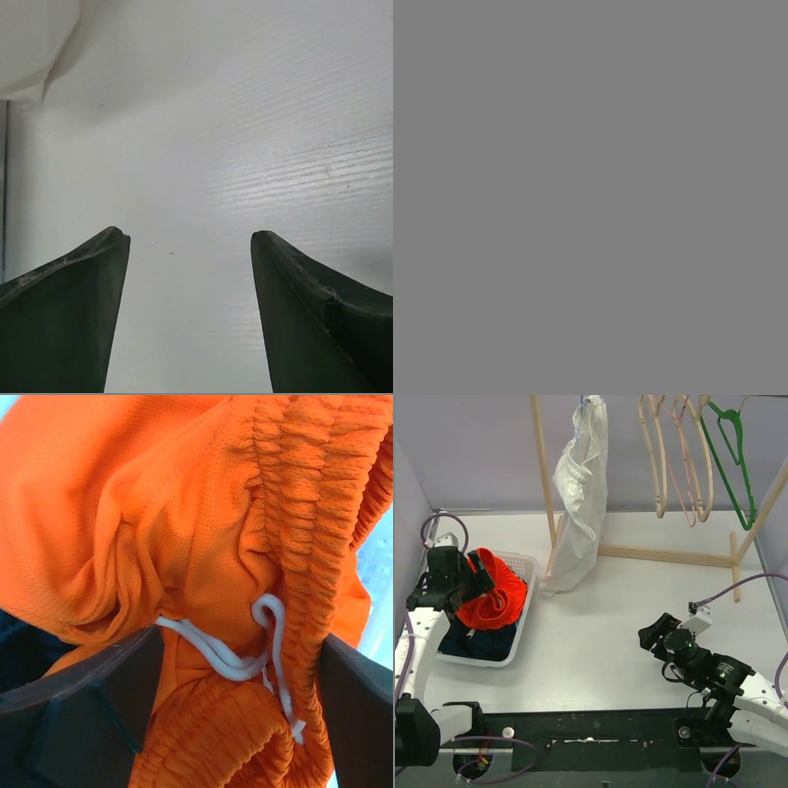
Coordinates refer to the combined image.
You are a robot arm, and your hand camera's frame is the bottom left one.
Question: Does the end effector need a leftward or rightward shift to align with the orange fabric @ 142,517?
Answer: left

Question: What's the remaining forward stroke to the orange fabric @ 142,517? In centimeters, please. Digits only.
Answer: 1.3

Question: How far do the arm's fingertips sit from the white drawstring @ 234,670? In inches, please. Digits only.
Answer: 0.6

